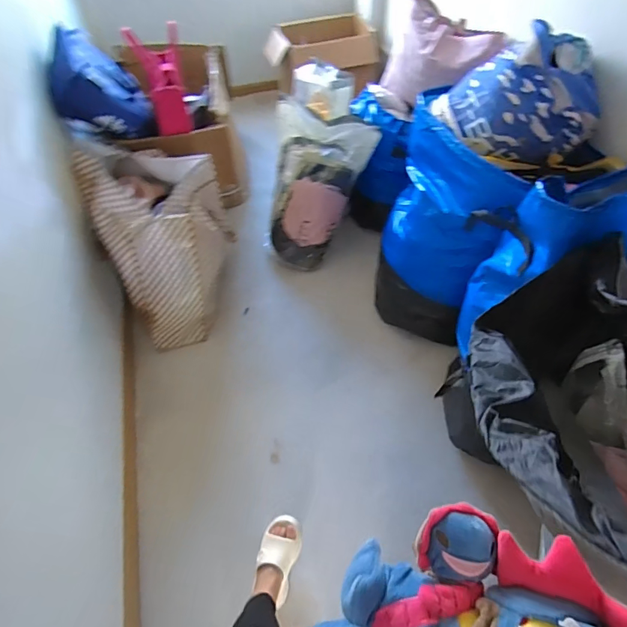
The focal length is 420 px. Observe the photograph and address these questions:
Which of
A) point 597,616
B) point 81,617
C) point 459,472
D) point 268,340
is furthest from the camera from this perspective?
point 268,340

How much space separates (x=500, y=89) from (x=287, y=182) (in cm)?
84.6

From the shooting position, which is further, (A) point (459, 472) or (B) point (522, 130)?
(A) point (459, 472)

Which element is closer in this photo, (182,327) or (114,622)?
(114,622)

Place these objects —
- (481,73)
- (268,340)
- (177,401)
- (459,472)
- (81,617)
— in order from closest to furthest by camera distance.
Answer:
1. (81,617)
2. (481,73)
3. (459,472)
4. (177,401)
5. (268,340)

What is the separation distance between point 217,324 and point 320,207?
0.649 metres

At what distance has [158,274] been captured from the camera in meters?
1.463

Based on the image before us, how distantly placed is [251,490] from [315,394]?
1.266ft

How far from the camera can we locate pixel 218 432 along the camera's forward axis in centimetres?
150.1

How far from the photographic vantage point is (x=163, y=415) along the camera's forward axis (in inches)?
59.99

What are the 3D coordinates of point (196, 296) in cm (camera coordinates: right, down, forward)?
(-43.9, -6.2, 157.5)

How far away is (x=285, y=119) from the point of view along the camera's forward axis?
1.641 metres

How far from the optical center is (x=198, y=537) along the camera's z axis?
1324 mm

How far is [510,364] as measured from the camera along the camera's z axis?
0.689 metres

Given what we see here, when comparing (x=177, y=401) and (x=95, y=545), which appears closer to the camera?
(x=95, y=545)

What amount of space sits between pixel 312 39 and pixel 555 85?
1.795 m

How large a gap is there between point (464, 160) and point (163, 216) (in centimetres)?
94.5

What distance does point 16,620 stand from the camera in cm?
86.2

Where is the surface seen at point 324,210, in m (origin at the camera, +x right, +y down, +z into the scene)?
(0.044, -0.427, 1.738)

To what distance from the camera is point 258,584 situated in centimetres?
113.2

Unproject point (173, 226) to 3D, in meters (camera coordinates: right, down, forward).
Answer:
(-0.464, -0.289, 1.394)

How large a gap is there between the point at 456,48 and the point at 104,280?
1593 millimetres

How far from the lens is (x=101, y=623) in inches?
42.80
